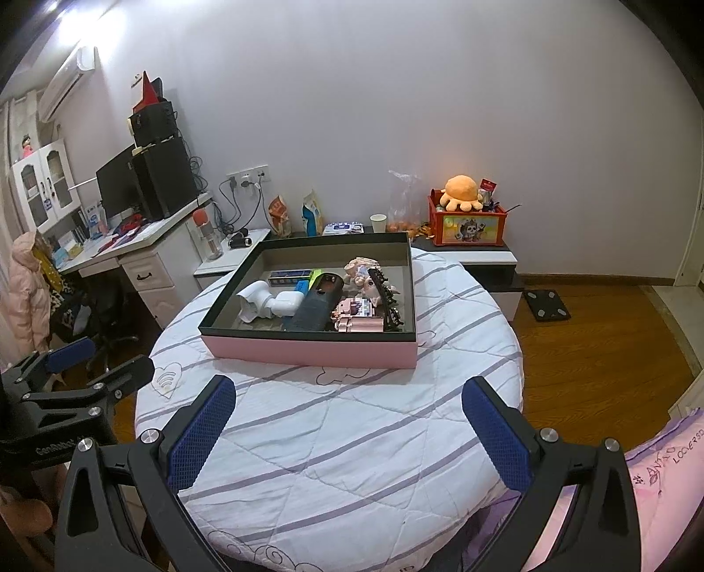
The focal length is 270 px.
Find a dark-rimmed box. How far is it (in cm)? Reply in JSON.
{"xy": [225, 334], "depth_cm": 31.9}
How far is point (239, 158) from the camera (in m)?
1.156
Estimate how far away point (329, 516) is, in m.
0.184
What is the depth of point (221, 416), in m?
0.094
